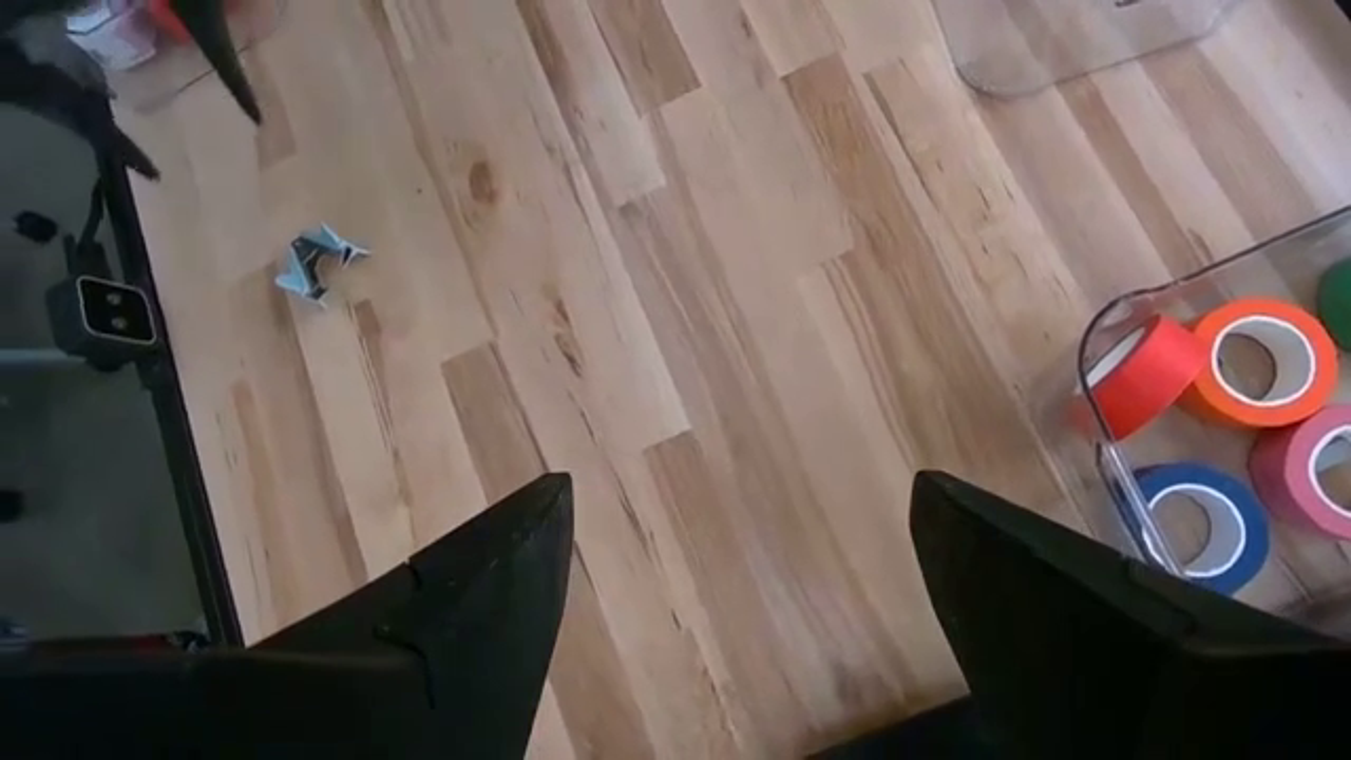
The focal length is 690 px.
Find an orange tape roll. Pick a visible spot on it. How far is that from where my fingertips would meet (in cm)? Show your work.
Where the fingertips would meet: pixel (753, 497), depth: about 10.9 cm
Orange tape roll: pixel (1269, 319), depth: about 32.0 cm
Ahead = object depth - fingertip depth = 32.0 - 10.9 = 21.1 cm
Right of the fingertips: about 26.5 cm
Down from the fingertips: about -4.7 cm
Distance = sqrt(ahead^2 + right^2 + down^2) = sqrt(21.1^2 + 26.5^2 + (-4.7)^2) = 34.2 cm
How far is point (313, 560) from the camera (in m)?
0.424
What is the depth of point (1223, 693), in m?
0.053
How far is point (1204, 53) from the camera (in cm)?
37.1
